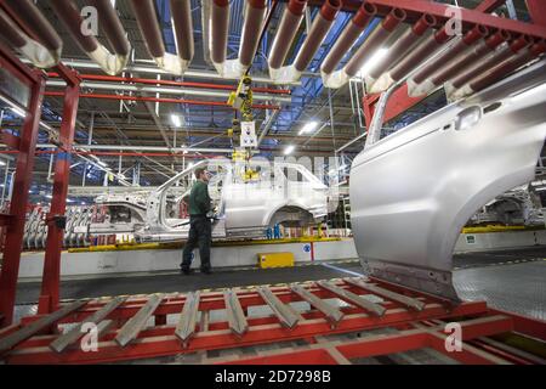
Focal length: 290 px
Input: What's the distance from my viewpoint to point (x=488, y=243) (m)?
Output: approximately 6.943 metres
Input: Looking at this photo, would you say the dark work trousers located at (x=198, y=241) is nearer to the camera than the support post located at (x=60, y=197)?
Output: nope
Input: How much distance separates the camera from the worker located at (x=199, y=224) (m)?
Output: approximately 4.863 metres
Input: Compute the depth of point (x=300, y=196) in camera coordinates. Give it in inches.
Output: approximately 201.8 inches
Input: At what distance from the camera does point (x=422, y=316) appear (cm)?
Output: approximately 213.0 centimetres
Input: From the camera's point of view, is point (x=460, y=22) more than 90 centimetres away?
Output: yep
